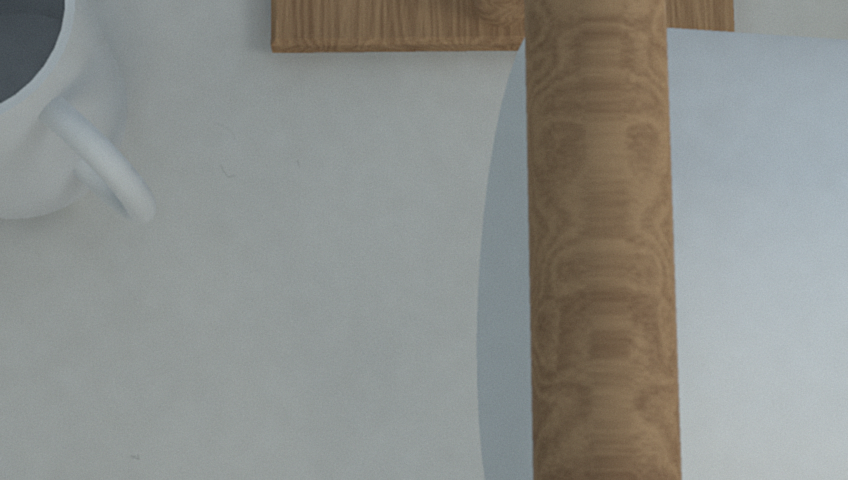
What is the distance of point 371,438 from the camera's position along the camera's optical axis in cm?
74.5

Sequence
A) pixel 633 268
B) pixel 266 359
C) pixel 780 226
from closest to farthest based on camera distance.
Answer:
1. pixel 633 268
2. pixel 780 226
3. pixel 266 359

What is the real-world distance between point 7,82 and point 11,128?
0.105 metres

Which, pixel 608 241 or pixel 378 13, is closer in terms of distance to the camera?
pixel 608 241

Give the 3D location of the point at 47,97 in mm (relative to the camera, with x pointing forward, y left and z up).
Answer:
(668, 113, 43)

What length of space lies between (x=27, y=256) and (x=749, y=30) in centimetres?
26.2

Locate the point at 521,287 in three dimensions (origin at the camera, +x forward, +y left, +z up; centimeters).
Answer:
(37.3, -1.6, -0.8)

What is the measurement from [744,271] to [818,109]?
0.031 m

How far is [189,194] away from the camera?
0.765 m

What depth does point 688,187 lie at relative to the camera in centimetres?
33.0

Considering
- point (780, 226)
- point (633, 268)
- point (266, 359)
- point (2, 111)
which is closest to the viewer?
point (633, 268)

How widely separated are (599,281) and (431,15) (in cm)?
48.3

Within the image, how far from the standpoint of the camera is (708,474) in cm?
33.6

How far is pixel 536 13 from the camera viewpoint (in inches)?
11.97

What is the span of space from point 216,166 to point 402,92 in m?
0.069

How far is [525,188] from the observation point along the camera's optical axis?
37.4 cm

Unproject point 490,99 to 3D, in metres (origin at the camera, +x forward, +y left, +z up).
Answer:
(0.771, -0.023, 0.049)

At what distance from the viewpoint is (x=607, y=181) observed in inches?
11.56

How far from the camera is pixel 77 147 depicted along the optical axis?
26.36 inches

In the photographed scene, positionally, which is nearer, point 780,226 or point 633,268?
point 633,268

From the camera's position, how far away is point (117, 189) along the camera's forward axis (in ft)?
2.231
